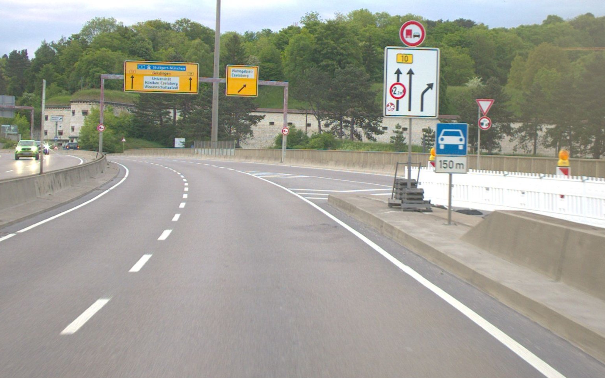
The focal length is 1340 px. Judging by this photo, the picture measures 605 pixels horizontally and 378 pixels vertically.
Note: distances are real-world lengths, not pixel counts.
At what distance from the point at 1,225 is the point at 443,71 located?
35.2 feet

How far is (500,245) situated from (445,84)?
1234cm

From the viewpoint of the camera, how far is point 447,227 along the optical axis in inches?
946

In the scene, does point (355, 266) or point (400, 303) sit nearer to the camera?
point (400, 303)

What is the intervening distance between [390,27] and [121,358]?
68.9 ft

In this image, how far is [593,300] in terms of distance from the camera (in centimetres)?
1250

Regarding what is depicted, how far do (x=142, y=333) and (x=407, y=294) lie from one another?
13.7 feet

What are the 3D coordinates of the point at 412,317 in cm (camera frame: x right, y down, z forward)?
(105, 121, 1276)

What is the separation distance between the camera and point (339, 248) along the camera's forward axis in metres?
22.2

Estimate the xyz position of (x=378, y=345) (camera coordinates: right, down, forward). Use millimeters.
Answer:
(626, 1280, 11056)

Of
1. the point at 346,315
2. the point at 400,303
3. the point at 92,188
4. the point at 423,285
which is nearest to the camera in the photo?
the point at 346,315

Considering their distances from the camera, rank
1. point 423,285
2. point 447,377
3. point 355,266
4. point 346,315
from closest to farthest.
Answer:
point 447,377
point 346,315
point 423,285
point 355,266

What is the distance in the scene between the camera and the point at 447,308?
13.6 metres

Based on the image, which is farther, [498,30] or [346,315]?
[498,30]

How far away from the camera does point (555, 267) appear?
49.5 feet

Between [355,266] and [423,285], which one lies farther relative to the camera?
[355,266]

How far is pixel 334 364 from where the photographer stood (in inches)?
393

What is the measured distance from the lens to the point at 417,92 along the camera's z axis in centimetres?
3048

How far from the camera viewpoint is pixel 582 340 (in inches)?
428

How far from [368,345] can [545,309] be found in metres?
2.29

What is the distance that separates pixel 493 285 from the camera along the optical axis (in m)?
15.2

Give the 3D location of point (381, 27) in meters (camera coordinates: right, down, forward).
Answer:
(1.79, -3.62, 30.31)

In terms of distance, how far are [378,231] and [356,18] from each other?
20.2ft
